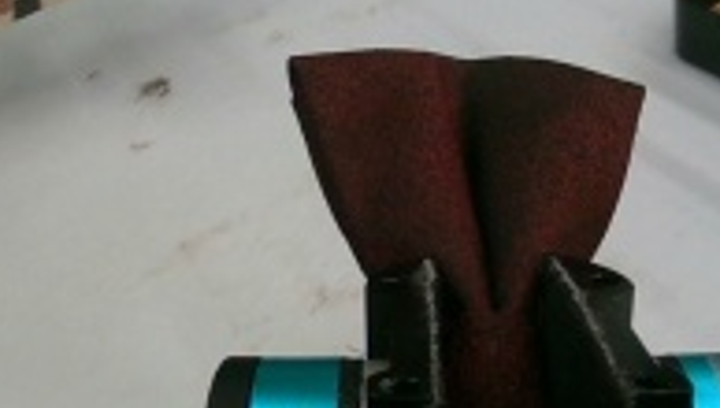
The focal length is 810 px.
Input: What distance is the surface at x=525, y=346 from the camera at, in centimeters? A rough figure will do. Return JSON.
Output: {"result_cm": 11}
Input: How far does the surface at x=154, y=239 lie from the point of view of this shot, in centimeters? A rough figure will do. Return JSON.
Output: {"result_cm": 35}
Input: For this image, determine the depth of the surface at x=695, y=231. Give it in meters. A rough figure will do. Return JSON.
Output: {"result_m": 0.27}
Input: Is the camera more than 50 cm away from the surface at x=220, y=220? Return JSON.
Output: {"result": false}
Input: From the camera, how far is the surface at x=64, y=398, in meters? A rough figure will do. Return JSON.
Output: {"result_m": 0.29}
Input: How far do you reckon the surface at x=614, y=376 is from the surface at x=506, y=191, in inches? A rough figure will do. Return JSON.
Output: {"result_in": 2}
